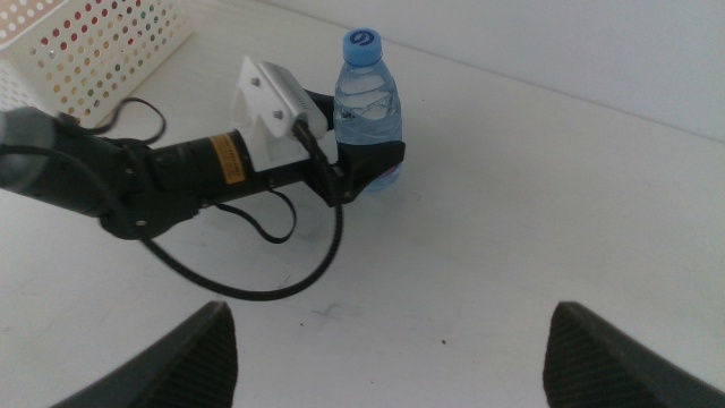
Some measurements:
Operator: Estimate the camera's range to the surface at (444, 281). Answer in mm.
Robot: About 469 mm.
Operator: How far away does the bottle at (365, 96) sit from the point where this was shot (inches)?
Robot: About 16.8 in.
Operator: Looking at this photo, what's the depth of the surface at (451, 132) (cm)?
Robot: About 58.1 cm.
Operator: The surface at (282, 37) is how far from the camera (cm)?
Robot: About 68.1 cm.
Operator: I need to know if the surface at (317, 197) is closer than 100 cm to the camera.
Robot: Yes.
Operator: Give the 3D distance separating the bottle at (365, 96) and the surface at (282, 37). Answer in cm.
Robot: About 30.6 cm.
